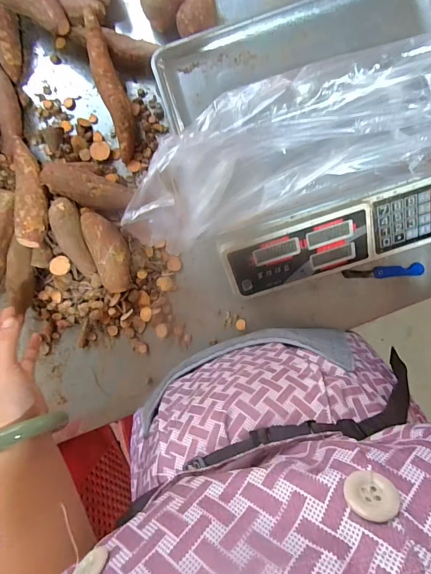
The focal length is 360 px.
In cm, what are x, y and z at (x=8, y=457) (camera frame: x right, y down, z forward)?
(-19.0, 15.7, 34.2)

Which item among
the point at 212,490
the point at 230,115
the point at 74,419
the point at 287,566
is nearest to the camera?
the point at 287,566

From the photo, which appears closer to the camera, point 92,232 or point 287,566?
point 287,566

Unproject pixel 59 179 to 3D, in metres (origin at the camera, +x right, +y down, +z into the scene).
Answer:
(-0.214, -0.150, 0.491)

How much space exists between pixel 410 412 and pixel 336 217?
231 millimetres

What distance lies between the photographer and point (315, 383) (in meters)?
0.327

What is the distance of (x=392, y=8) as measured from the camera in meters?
0.386

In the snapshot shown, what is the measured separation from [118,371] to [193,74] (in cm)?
41.8

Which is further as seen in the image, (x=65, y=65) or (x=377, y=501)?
(x=65, y=65)

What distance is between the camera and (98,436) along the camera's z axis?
74.0 centimetres

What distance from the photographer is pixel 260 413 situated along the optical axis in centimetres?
30.4

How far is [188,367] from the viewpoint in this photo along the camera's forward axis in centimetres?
43.0

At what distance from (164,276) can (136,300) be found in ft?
0.178

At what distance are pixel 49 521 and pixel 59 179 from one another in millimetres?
400

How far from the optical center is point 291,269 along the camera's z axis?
0.472 metres

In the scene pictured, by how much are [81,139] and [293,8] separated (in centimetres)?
33.5

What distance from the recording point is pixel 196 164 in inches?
13.40

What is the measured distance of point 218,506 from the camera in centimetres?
19.3

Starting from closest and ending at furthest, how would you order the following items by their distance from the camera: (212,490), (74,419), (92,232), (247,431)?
1. (212,490)
2. (247,431)
3. (92,232)
4. (74,419)

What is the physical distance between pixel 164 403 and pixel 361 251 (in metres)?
0.311

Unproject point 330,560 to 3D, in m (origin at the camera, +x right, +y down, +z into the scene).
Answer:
(0.049, 0.114, 0.154)

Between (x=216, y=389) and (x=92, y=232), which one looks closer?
(x=216, y=389)

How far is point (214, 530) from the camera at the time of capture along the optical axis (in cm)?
18.1
